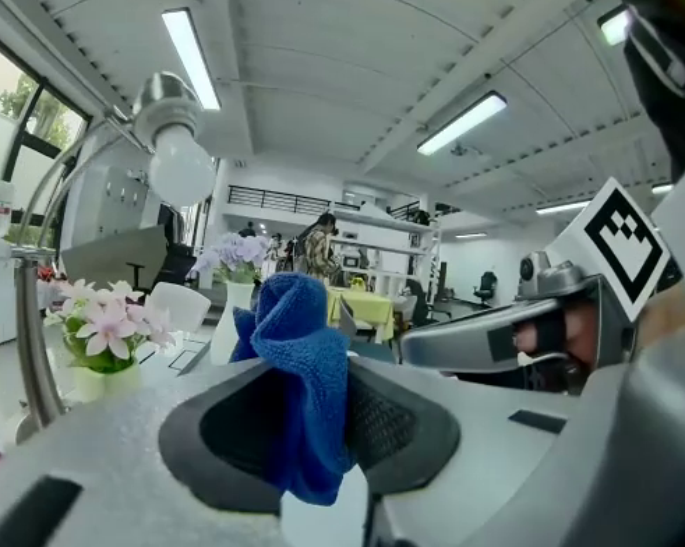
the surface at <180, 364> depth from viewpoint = 0.4 metres
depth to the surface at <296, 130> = 2.6 metres
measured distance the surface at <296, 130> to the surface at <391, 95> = 1.4 metres
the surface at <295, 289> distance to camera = 0.1 metres
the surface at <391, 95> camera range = 1.8 metres
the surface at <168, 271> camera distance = 2.0 metres
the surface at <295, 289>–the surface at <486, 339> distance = 0.1 metres
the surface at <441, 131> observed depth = 1.9 metres
